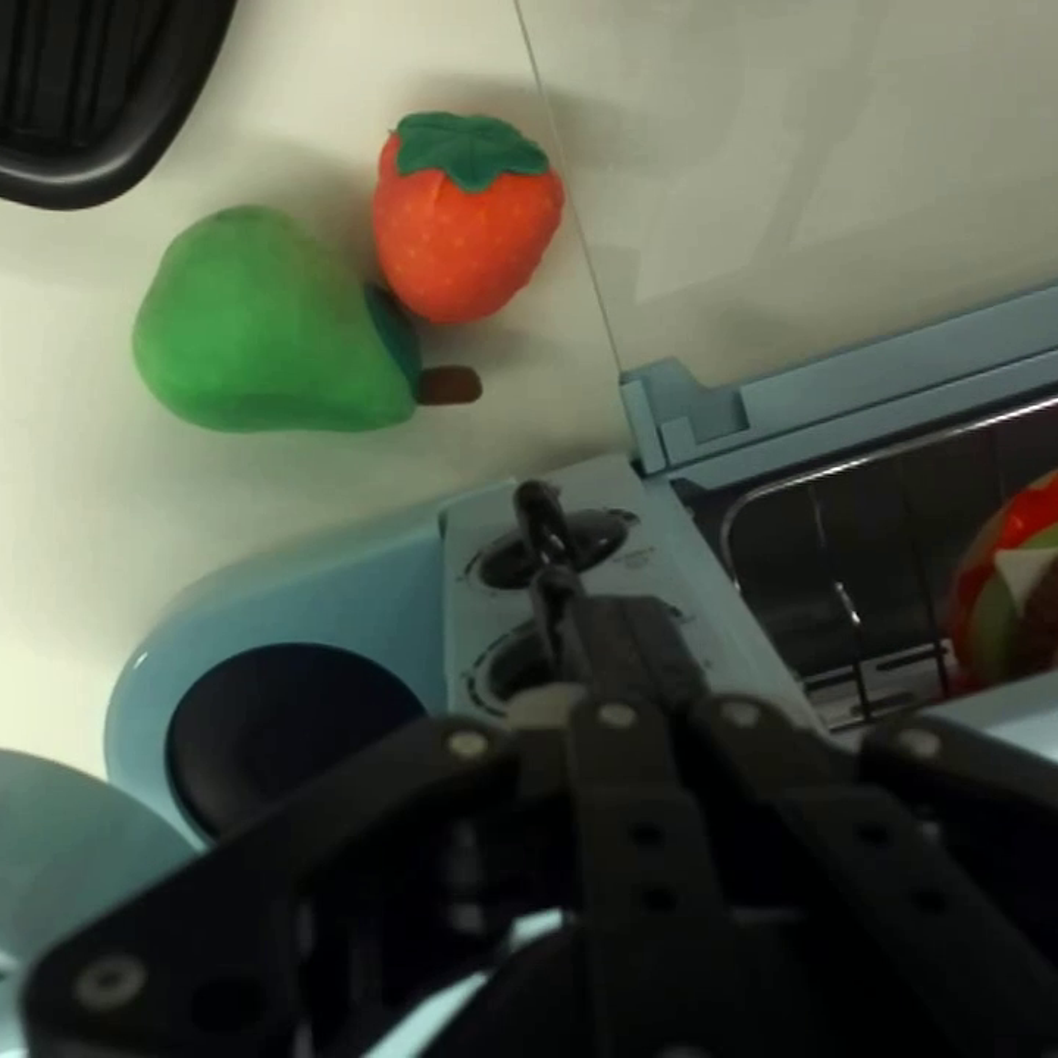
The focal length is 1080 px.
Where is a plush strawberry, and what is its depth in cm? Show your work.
Position in the image: (468, 200)
Endpoints: (456, 323), (476, 116)
Size in the image = √((476 - 456)² + (323 - 116)²) = 208 px
Physical size ≈ 5.4 cm
Depth = focal length × physical size / size in the image = 1080 × 5.4 / 208 = 28.0 cm
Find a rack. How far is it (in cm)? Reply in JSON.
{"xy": [839, 538], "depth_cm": 32.8}
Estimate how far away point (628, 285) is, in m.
0.328
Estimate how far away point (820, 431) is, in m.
0.300
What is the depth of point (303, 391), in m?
0.286
